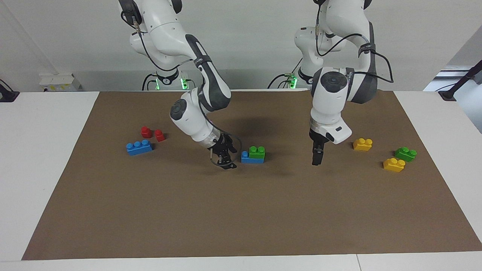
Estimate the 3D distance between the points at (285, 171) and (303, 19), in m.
1.164
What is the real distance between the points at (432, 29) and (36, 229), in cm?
255.4
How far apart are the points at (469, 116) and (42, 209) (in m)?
1.968
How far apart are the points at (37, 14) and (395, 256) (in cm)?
228.2
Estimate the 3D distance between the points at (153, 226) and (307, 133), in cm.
75.5
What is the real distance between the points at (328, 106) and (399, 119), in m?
0.754
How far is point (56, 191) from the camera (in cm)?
89.9
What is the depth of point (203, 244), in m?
0.803
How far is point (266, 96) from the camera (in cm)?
122.0
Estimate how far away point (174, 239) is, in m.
0.808
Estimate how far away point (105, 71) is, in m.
1.861
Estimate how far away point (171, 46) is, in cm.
72.9
